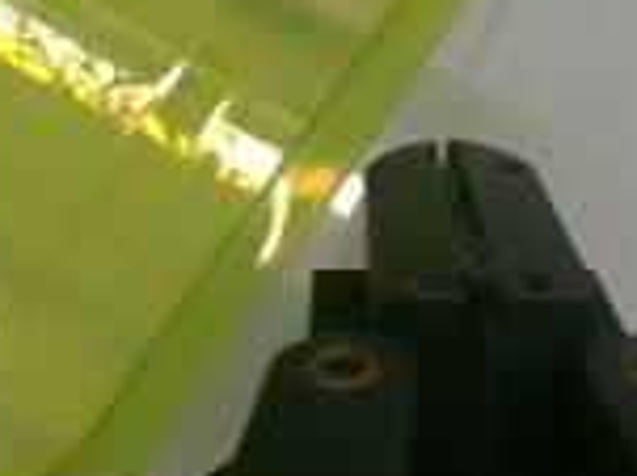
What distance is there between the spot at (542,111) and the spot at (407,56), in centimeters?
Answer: It comes to 2.6 cm.
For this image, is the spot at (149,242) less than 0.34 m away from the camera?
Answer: yes
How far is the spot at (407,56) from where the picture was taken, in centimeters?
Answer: About 16.2 cm from the camera.
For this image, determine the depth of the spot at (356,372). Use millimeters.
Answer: 75 mm from the camera.
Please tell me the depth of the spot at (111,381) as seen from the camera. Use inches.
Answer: 5.6 in, roughly.
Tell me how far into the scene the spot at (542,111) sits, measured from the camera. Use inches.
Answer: Maybe 6.2 in.
